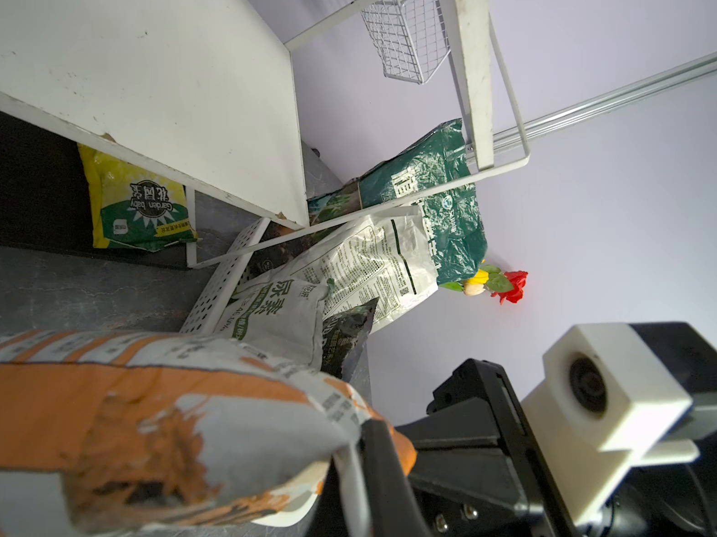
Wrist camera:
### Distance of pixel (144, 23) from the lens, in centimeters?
17.8 centimetres

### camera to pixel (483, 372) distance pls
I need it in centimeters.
16.1 centimetres

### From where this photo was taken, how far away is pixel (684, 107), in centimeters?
66.9 centimetres

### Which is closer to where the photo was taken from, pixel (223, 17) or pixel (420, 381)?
pixel (223, 17)

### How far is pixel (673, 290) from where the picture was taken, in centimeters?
60.8 centimetres

